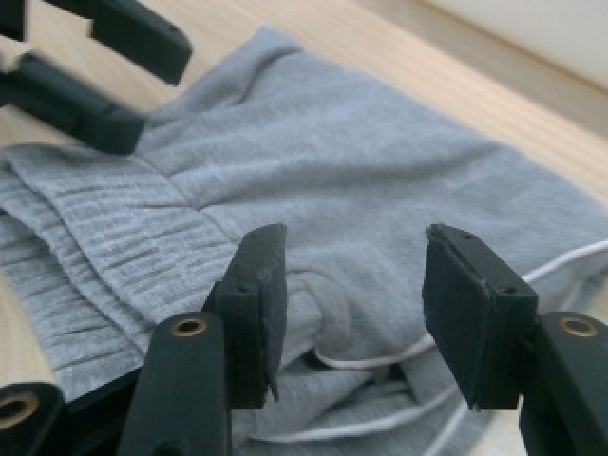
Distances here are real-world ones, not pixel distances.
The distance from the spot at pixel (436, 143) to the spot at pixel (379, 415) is 12 centimeters.
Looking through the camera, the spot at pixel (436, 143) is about 19 centimeters away.
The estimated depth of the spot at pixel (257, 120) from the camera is 22 centimeters.
